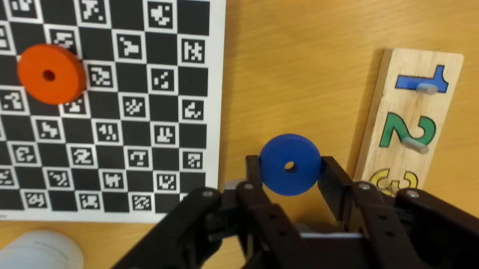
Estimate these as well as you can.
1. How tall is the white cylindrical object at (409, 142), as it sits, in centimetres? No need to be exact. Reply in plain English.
It stands 3 cm high.
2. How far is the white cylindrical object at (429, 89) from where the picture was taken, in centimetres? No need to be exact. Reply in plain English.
Around 19 cm.
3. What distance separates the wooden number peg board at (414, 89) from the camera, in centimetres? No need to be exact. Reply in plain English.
About 20 cm from the camera.
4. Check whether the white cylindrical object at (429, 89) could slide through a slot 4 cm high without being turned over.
yes
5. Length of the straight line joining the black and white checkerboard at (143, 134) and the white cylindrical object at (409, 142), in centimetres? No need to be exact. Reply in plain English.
Looks like 20 cm.
